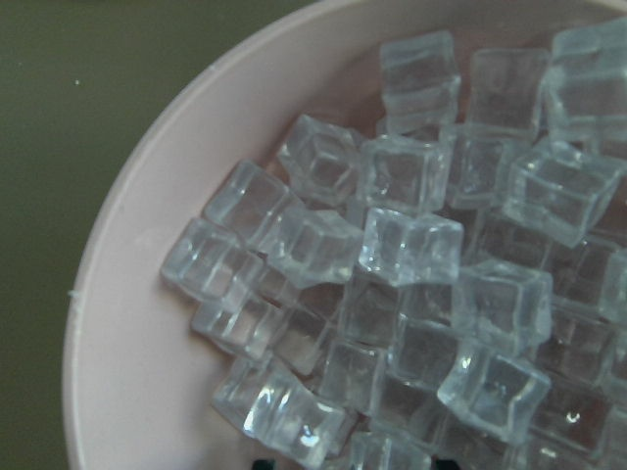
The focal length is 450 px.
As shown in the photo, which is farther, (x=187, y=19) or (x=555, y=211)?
(x=187, y=19)

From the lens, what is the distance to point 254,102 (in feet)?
0.442

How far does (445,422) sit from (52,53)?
247 mm

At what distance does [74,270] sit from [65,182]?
44 millimetres

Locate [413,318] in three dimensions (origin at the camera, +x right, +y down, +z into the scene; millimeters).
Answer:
(33, 28, 150)

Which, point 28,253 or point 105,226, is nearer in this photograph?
point 105,226

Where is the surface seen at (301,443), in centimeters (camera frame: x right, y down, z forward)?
(-0.5, 7.1, 15.4)

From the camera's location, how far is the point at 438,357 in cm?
14.6

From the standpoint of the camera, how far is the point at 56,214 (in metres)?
0.221

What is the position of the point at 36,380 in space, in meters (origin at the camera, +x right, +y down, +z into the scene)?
(-0.132, 0.070, 0.214)

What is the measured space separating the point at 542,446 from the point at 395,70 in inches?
4.79

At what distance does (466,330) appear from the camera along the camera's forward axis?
14.4 cm

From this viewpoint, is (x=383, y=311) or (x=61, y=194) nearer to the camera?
(x=383, y=311)

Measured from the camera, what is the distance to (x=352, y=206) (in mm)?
149

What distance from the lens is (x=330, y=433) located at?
0.153 metres

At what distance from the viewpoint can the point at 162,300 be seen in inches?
5.69

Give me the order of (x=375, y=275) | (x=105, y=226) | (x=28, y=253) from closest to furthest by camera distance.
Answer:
(x=105, y=226) → (x=375, y=275) → (x=28, y=253)

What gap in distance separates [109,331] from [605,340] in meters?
0.142

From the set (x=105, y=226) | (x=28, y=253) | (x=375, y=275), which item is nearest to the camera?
(x=105, y=226)

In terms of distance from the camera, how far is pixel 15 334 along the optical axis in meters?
0.216

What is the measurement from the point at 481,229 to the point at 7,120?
0.231 meters

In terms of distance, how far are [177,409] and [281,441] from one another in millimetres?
36

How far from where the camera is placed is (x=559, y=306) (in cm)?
13.8
